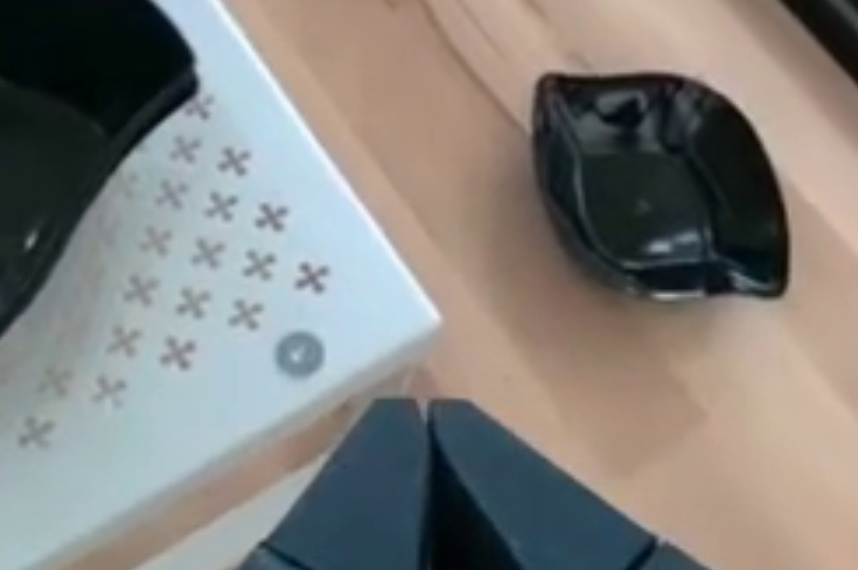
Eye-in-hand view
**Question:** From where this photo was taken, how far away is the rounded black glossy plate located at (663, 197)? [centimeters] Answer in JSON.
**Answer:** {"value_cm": 39.9}

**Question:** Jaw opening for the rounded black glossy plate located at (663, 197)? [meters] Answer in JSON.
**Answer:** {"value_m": 0.084}

